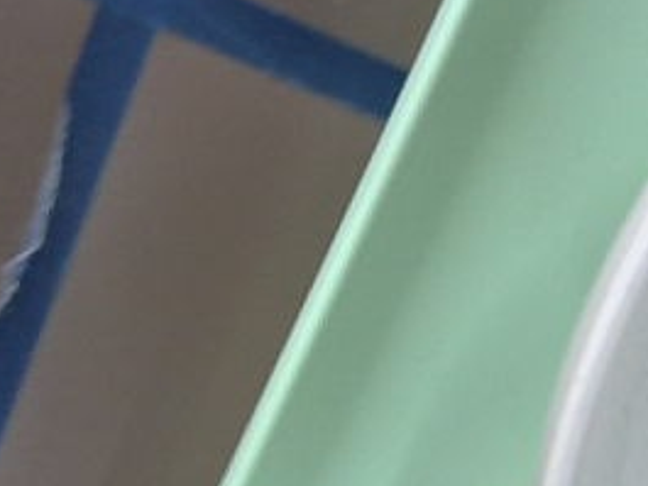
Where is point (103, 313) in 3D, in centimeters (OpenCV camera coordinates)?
(-3.7, 1.2, 20.1)

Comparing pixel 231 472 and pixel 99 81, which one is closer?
pixel 99 81

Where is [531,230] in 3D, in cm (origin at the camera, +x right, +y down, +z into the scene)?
(3.9, -0.2, 21.5)

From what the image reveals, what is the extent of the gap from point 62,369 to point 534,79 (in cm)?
9.8

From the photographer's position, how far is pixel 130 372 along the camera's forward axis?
0.204m

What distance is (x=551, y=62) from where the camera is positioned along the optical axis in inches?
8.15

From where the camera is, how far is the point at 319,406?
0.702 ft

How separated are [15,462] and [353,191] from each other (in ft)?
0.247

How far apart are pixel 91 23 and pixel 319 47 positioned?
37 mm

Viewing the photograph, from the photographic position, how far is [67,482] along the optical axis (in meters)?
0.206

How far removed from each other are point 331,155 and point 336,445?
0.056 meters

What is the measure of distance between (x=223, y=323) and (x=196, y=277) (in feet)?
0.033

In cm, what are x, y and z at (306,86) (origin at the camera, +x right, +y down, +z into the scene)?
(-0.3, -2.7, 19.8)

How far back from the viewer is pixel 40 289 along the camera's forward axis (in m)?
0.197

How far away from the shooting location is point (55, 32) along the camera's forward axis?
186 mm

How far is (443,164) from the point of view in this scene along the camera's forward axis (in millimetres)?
207

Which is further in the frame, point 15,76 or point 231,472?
point 231,472

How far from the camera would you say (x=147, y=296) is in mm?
202

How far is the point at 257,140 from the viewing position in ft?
0.652
